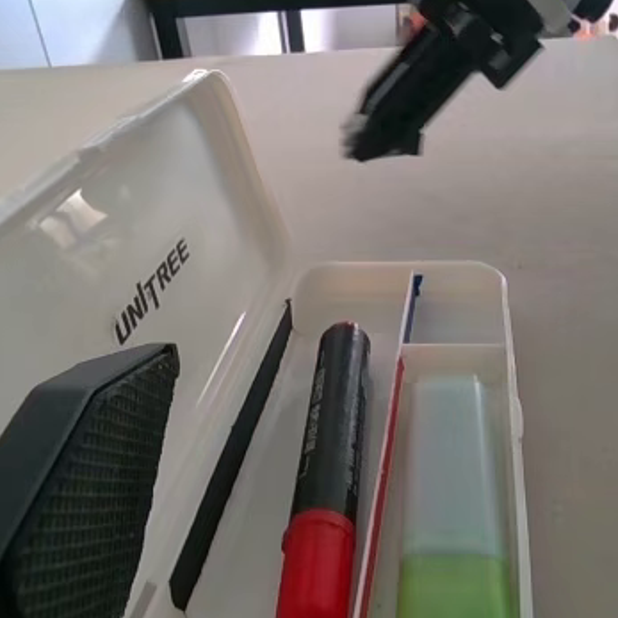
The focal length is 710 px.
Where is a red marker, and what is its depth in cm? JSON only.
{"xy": [326, 487], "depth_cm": 18.4}
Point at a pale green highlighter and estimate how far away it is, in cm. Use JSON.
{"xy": [456, 609], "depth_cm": 15.5}
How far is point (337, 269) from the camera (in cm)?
28.4
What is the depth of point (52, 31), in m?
0.989
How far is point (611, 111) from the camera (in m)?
0.468
